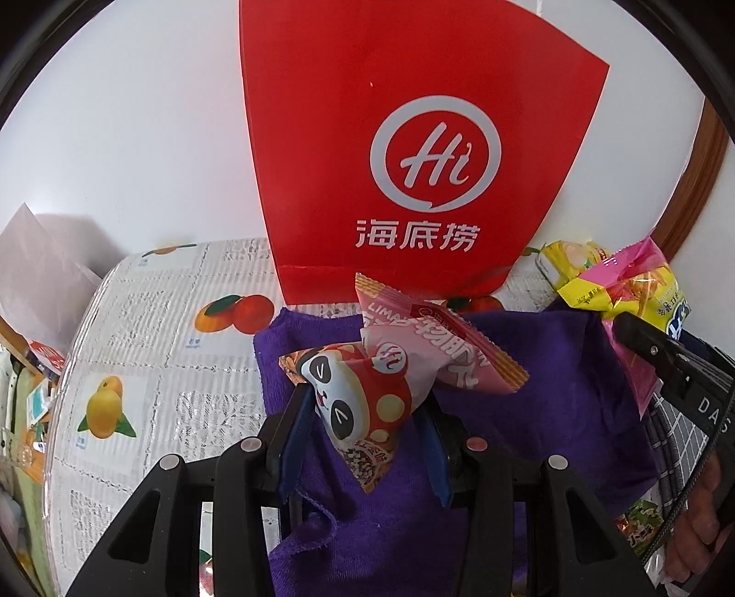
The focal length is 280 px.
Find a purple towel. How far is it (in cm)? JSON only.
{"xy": [386, 542], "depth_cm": 14.3}
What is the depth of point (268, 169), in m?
0.15
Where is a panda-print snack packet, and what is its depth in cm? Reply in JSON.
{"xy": [368, 384], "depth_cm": 8.8}
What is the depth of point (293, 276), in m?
0.23
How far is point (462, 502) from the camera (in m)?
0.06
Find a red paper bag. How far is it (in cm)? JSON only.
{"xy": [417, 135], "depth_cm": 13.4}
